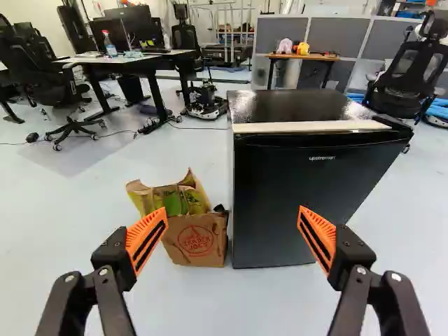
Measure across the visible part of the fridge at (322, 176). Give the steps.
Real size ≈ 45.4 cm
Endpoints: (231, 179), (382, 175)
Apparent size = √((382 - 231)² + (179 - 175)²) = 151 px
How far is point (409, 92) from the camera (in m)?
1.47
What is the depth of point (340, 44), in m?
2.47
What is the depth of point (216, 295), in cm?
81.9
